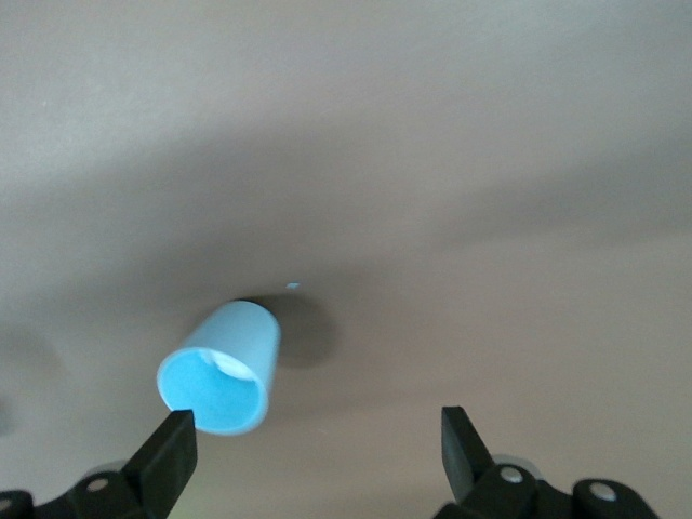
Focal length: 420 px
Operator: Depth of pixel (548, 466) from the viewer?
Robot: Approximately 39.2 centimetres
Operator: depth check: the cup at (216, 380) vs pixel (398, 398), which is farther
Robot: Pixel (398, 398)
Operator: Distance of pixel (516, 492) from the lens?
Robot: Approximately 9.7 centimetres
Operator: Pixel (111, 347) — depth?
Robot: Approximately 38.5 centimetres
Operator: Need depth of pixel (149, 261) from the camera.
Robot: Approximately 34.3 centimetres
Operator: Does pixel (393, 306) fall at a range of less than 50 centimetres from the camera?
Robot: Yes
